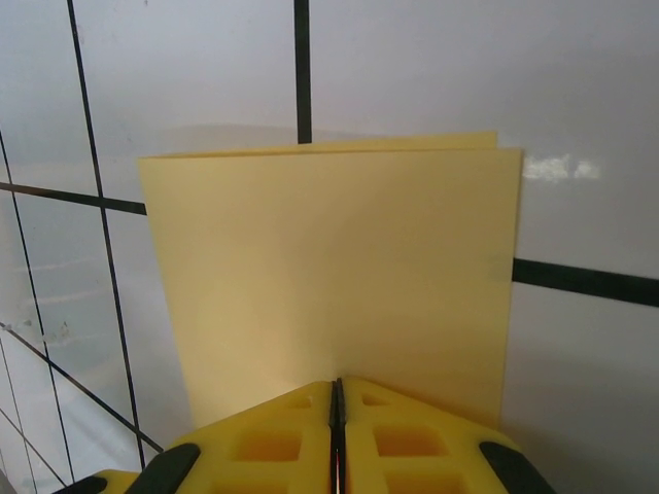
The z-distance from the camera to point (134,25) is 11 cm.
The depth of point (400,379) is 8 cm.
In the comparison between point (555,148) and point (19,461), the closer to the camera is point (555,148).
